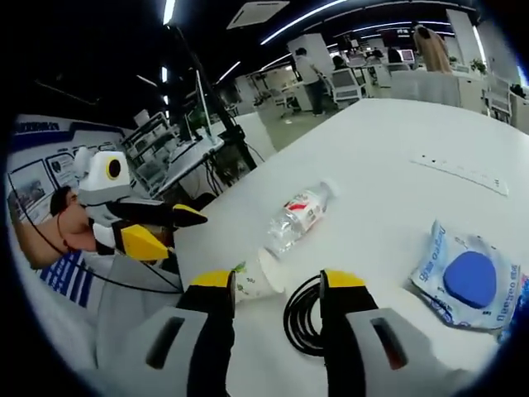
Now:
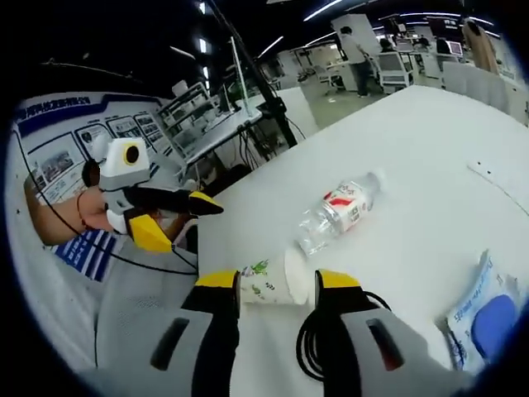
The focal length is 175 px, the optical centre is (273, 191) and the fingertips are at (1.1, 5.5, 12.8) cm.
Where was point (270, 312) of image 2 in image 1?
[255, 307]
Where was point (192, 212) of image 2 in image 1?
[175, 225]
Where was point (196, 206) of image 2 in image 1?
[180, 218]
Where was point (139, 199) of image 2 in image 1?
[124, 213]
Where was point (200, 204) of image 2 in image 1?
[184, 216]
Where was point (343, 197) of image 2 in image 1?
[299, 202]
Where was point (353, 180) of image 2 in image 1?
[308, 189]
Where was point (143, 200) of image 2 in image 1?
[128, 214]
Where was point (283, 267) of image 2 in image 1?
[259, 263]
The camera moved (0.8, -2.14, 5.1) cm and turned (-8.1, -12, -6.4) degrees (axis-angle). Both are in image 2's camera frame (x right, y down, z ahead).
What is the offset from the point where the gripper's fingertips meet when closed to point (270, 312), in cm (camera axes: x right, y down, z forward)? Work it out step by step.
Match in image 1: (255, 307)
Lens distortion: noticeable, but triangulation still works here
Without the rotation = (255, 307) rotated by (8.1, 12, 6.4) degrees = (281, 273)
Parallax in y = 273 - 312 = -39 px
Pixels from centre = 273 - 191 = 82 px
Depth = (focal length · move down - pixels from centre · move ahead) / parallax = (175 · (-2.14) - 82 · 5.1) / (-39) = (-374.5 - 418.2) / (-39) = -792.7 / (-39) = 20.3 cm
Right of the camera ≈ -0.5 cm
Down from the camera ≈ 16.9 cm
Offset = (right, down, depth) - fingertips = (-0.5, 16.9, 20.3) - (1.1, 5.5, 12.8) = (-1.6, 11.4, 7.5) cm
Between the fingers? no
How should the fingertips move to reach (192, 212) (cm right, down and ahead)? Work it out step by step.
Match in image 1: (175, 225)
Lens distortion: too large to triangulate
Depth ≈ 20.5 cm
Right of the camera ≈ -10.5 cm
Down from the camera ≈ 2.7 cm
Offset = (right, down, depth) - fingertips = (-10.5, 2.7, 20.5) - (1.1, 5.5, 12.8) = (-11.6, -2.8, 7.7) cm
Between the fingers? no
